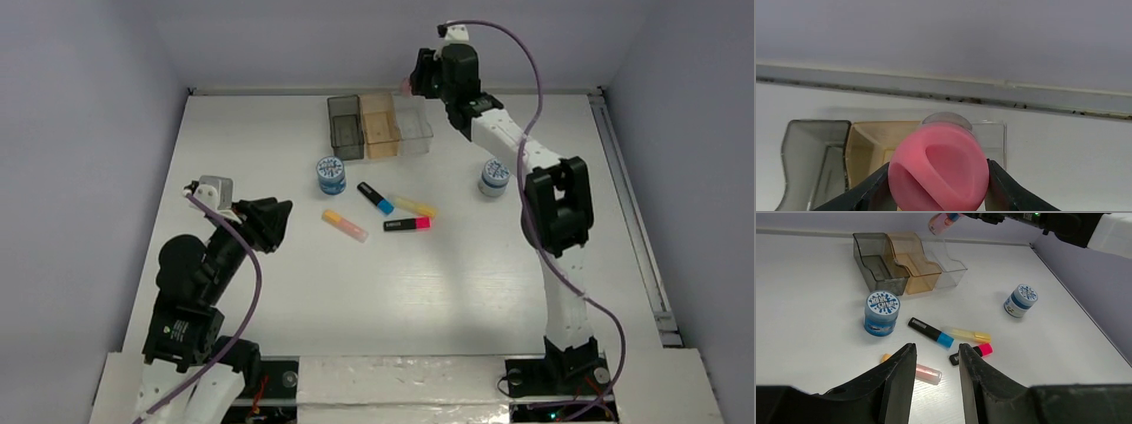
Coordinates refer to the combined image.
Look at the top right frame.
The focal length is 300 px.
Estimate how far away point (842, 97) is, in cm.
41.9
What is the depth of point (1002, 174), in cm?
12.2
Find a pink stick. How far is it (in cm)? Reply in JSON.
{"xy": [938, 187], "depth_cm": 12.1}
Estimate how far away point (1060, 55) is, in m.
0.310
